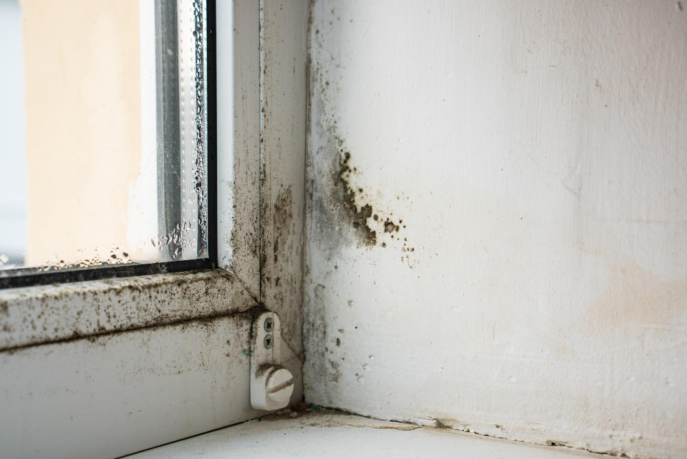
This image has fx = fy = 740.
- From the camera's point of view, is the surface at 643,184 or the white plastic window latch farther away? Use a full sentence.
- Of the two, the white plastic window latch and the surface at 643,184, the farther is the white plastic window latch.
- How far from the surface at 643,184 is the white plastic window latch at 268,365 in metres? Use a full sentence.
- The distance of the white plastic window latch at 268,365 from the surface at 643,184 is about 0.258 meters.
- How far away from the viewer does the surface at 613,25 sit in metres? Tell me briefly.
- The surface at 613,25 sits 0.422 meters from the camera.
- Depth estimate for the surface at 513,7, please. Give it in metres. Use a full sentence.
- Relative to the camera, the surface at 513,7 sits at a depth of 0.444 meters.
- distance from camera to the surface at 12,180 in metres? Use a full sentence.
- Along the camera's viewing axis, the surface at 12,180 is 0.402 meters out.
